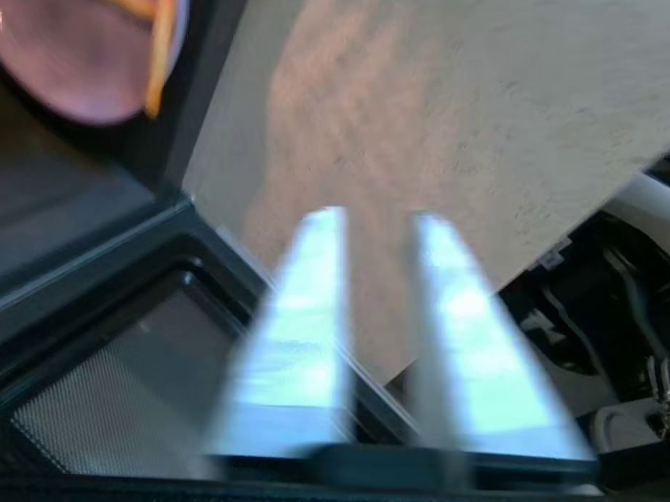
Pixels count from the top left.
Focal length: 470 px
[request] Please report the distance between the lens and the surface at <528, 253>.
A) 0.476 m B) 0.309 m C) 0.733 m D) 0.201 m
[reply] B) 0.309 m
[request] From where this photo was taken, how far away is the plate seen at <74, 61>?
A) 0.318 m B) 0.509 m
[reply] A) 0.318 m
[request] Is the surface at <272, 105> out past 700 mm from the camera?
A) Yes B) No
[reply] B) No
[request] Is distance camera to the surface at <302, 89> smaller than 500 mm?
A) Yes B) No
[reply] A) Yes
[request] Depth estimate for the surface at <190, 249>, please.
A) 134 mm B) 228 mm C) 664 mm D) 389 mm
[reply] D) 389 mm
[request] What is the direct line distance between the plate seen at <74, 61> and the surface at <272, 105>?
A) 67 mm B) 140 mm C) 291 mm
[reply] B) 140 mm
